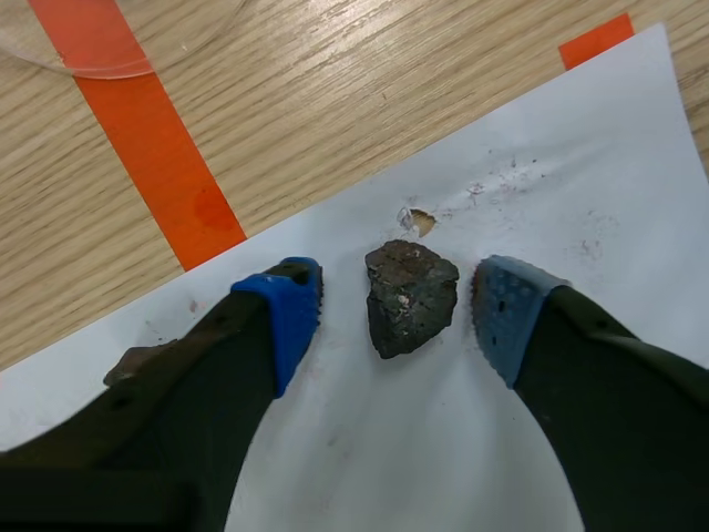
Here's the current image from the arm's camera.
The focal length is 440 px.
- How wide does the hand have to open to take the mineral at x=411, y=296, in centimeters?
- 2.2 centimetres
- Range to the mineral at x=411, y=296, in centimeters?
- 10.6 centimetres
